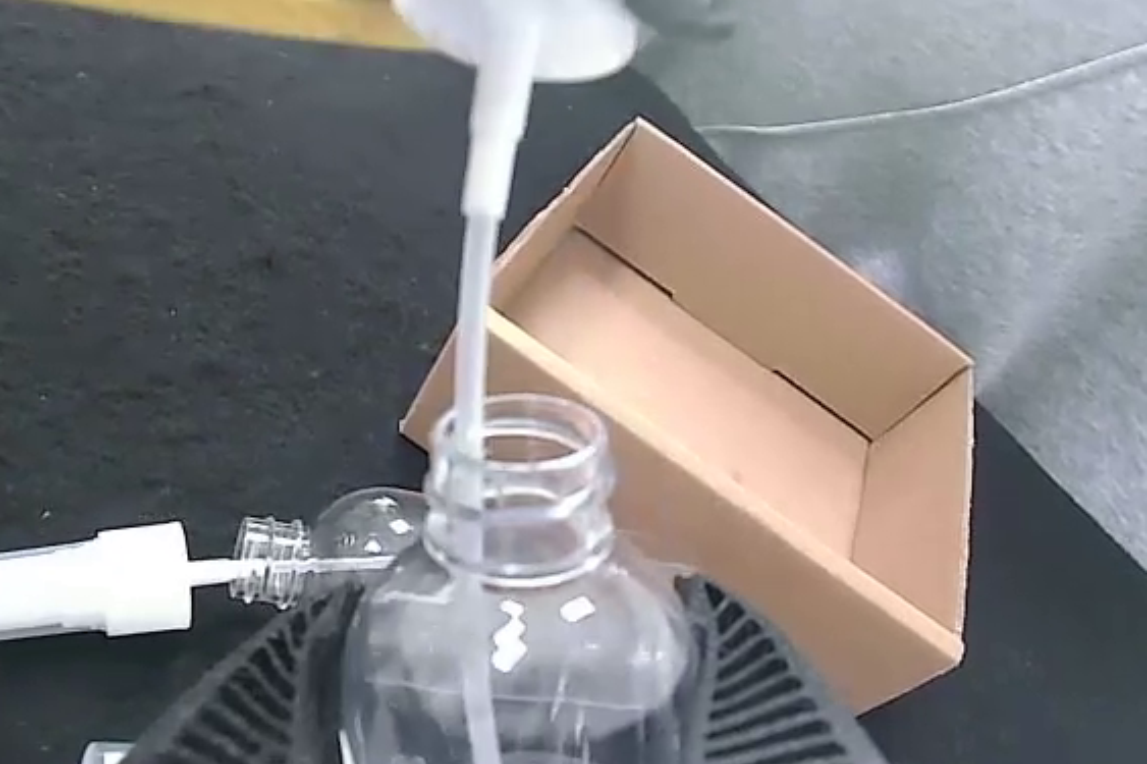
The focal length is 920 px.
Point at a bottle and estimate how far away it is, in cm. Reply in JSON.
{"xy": [524, 657], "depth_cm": 10.5}
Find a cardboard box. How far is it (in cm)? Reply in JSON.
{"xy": [787, 414], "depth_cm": 34.1}
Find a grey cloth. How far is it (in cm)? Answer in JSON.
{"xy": [940, 127], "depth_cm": 36.8}
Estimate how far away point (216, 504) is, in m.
0.223
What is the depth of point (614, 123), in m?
0.415
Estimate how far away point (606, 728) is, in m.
0.105
